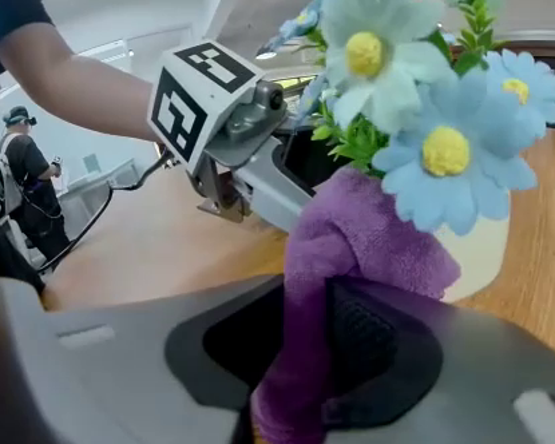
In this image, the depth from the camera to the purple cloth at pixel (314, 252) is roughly 10.3 cm.
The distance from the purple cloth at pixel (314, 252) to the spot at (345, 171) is 4.6 cm.
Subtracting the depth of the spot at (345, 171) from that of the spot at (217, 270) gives 9.7 cm.
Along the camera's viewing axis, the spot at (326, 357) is 10.3 cm out.
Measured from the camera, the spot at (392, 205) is 9.4 cm away.
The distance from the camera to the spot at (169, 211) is 35.9 cm.
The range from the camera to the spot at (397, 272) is 9.4 cm.
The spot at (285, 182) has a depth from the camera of 14.2 cm.
